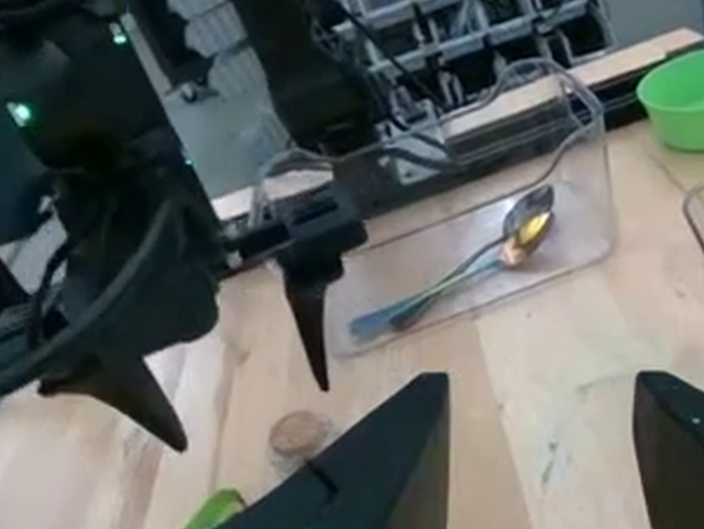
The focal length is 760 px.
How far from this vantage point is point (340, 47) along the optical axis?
2.166ft

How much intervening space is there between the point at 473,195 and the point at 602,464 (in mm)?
340

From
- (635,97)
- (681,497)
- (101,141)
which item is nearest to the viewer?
(681,497)

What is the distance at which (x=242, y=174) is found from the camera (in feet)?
10.450

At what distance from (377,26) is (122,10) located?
77.31 inches

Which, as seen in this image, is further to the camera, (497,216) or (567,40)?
(567,40)

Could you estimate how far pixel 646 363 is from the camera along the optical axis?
42.8 cm

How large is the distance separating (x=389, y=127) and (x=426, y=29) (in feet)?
5.154

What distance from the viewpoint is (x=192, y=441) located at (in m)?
0.547

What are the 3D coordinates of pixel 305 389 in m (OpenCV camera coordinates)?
(-0.031, 0.088, 0.543)

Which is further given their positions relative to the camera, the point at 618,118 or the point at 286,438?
the point at 618,118

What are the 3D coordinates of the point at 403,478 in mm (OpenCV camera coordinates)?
(5, 20, 71)

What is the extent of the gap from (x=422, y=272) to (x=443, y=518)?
51.5cm

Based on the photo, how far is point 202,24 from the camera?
8.654ft

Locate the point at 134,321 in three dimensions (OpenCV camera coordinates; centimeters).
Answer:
(-8.1, 2.2, 30.4)

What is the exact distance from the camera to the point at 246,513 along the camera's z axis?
0.221 feet

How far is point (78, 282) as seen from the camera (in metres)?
0.336

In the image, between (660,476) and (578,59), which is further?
(578,59)

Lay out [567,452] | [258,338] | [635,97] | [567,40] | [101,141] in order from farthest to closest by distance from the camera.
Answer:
[567,40]
[635,97]
[258,338]
[567,452]
[101,141]

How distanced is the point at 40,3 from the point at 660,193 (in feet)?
1.471

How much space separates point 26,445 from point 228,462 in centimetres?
20.8

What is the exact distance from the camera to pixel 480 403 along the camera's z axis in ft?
1.506

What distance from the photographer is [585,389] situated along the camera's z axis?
1.415 feet
